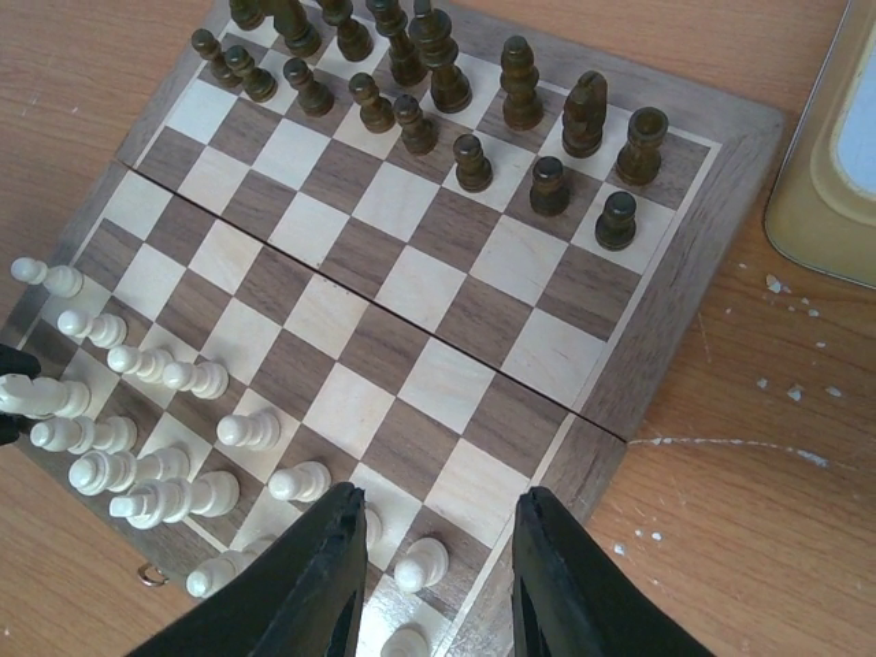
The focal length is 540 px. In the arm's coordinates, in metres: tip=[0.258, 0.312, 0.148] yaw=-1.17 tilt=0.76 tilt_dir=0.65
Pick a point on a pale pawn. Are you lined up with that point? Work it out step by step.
Pale pawn: pixel (305, 482)
Going straight down, the gripper lands at: (514, 484)
Error right in the picture: about -0.077 m
Error up in the picture: about 0.001 m
Picture right, in the arm's axes = (cos(yaw), sin(yaw)) = (cos(-1.17), sin(-1.17)) = (0.390, -0.921)
Picture up, in the arm's axes = (-sin(yaw), cos(yaw)) = (0.921, 0.390)
Move = error right * picture right + error up * picture up = -0.077 * (0.390, -0.921) + 0.001 * (0.921, 0.390) = (-0.029, 0.071) m
New position = tip + move = (0.258, 0.312) + (-0.029, 0.071) = (0.229, 0.383) m
Length of the move = sqrt((-0.029)^2 + 0.071^2) = 0.077 m
Lined up (within 0.02 m)? 0.077 >= 0.02, so no
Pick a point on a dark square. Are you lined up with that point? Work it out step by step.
Dark square: pixel (589, 290)
Going straight down, the gripper lands at: (514, 484)
Error right in the picture: about 0.032 m
Error up in the picture: about 0.072 m
Picture right, in the arm's axes = (cos(yaw), sin(yaw)) = (cos(-1.17), sin(-1.17)) = (0.390, -0.921)
Picture up, in the arm's axes = (-sin(yaw), cos(yaw)) = (0.921, 0.390)
Move = error right * picture right + error up * picture up = 0.032 * (0.390, -0.921) + 0.072 * (0.921, 0.390) = (0.079, -0.001) m
New position = tip + move = (0.258, 0.312) + (0.079, -0.001) = (0.337, 0.311) m
Length of the move = sqrt(0.079^2 + (-0.001)^2) = 0.079 m
Lined up (within 0.02 m)? 0.079 >= 0.02, so no
